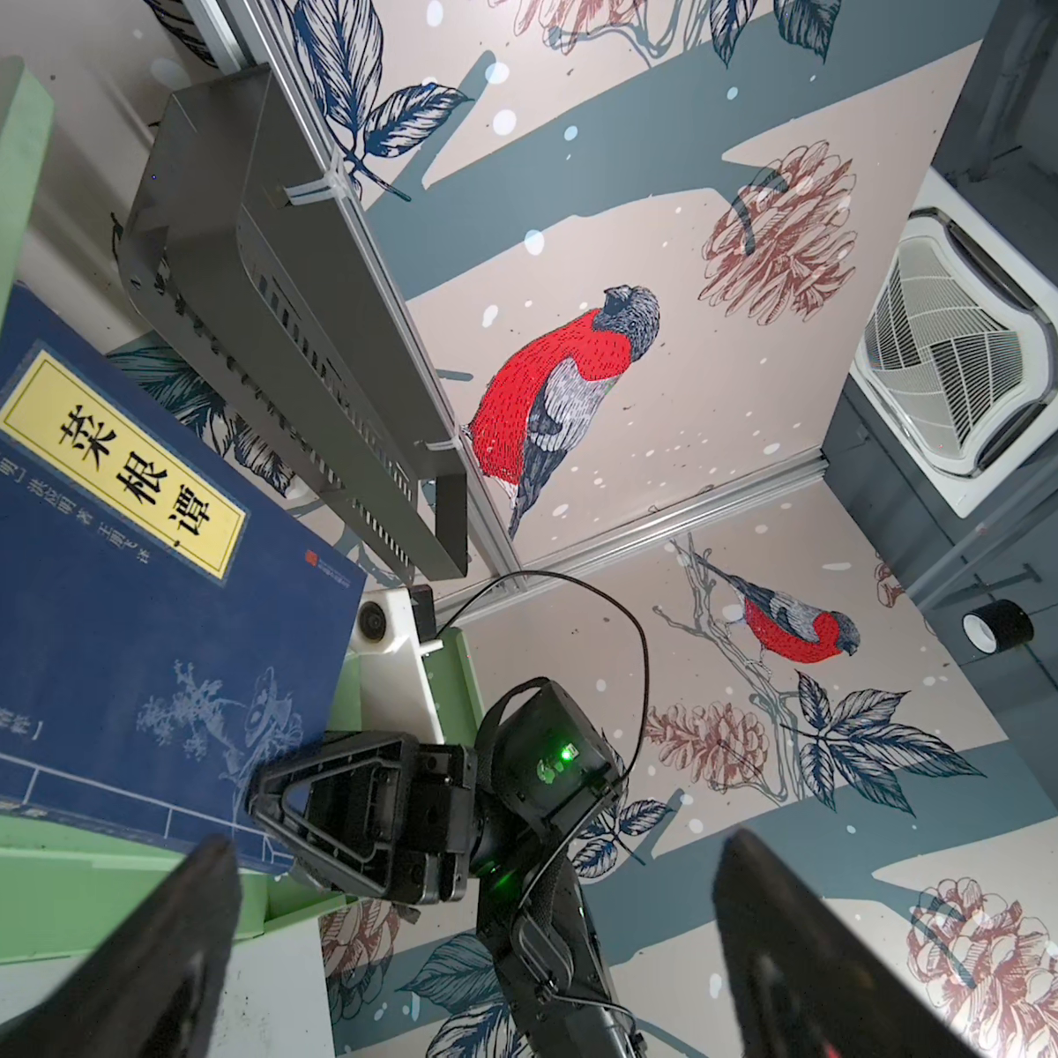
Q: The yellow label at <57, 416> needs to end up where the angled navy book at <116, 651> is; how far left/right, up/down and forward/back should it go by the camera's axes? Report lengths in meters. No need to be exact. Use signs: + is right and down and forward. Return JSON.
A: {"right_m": 0.02, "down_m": 0.08, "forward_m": 0.00}
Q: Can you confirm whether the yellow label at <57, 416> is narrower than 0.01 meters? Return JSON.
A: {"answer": false}
